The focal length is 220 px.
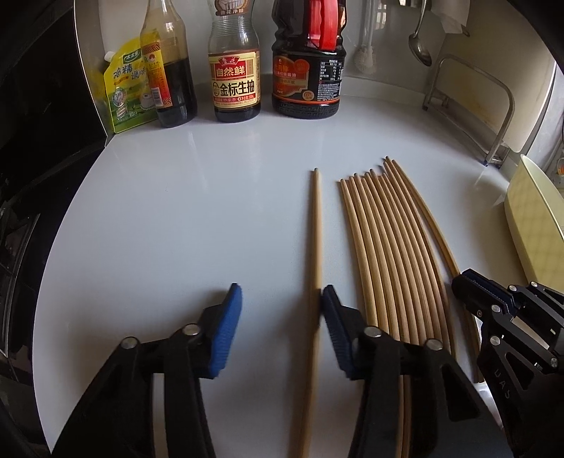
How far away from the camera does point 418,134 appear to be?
10.58 inches

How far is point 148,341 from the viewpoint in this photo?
105 millimetres

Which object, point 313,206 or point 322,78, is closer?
point 313,206

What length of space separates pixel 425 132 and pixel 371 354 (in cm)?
37.4

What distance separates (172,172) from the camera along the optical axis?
196 mm

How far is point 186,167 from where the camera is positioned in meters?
0.200

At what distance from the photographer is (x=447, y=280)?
0.130 m

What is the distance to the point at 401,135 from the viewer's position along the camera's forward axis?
0.843 feet

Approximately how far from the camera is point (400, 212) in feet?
0.540

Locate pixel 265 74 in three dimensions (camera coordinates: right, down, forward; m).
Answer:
(-0.029, -0.279, 0.296)

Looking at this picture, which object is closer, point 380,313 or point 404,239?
point 380,313

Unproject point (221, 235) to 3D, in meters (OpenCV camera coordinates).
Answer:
(-0.044, 0.000, 0.152)

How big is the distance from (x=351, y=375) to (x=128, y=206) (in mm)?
219

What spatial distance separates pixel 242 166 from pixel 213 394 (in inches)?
7.40

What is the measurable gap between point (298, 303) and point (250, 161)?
144 mm

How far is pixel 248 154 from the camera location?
21.1cm

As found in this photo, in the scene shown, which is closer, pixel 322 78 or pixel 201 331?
pixel 201 331
